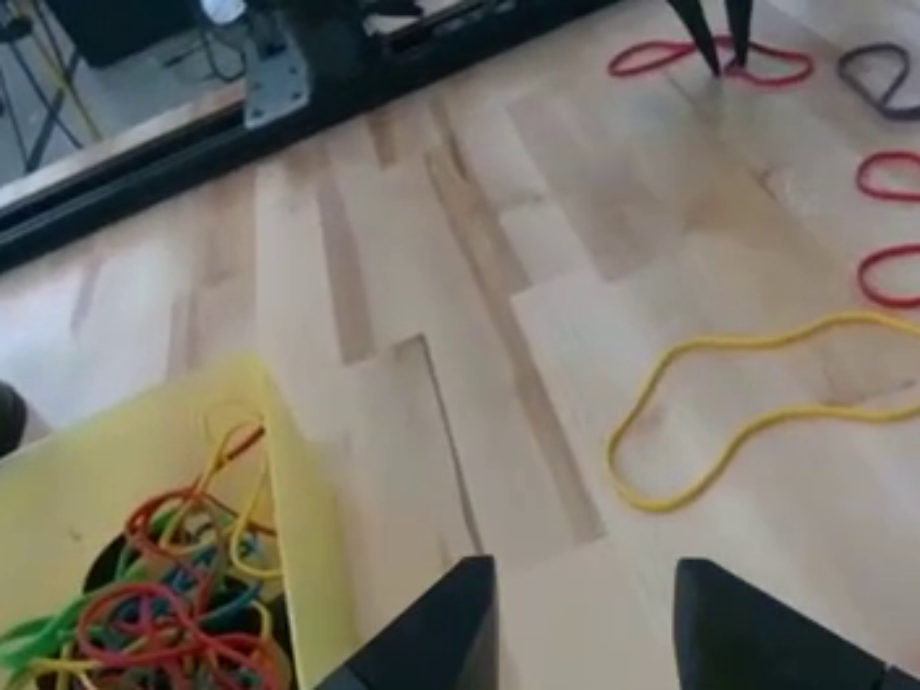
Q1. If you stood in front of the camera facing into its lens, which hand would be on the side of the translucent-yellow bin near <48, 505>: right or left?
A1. right

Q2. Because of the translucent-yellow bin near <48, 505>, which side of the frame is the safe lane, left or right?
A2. right

